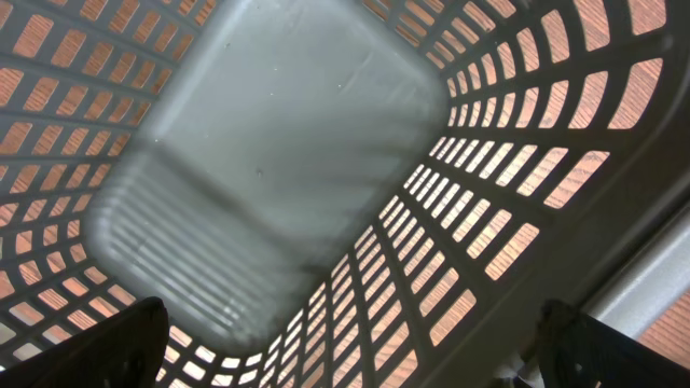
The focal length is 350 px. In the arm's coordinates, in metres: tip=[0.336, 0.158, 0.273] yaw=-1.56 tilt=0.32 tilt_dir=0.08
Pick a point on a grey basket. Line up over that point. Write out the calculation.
Grey basket: pixel (542, 188)
Going straight down, the gripper lands at: (350, 192)
Gap right in the image ≈ 0.083 m
Gap up in the image ≈ 0.030 m
Image right, in the arm's axes = (cos(yaw), sin(yaw)) = (cos(-1.56), sin(-1.56)) = (0.011, -1.000)
Image up, in the arm's axes = (-sin(yaw), cos(yaw)) = (1.000, 0.011)
Move = gap right * image right + gap up * image up = 0.083 * (0.011, -1.000) + 0.030 * (1.000, 0.011) = (0.031, -0.083) m
Goal = tip + move = (0.336, 0.158) + (0.031, -0.083) = (0.367, 0.075) m
Distance to move = sqrt(0.031^2 + (-0.083)^2) = 0.089 m
Lined up to begin with (within 0.02 m)? 0.089 >= 0.02, so no
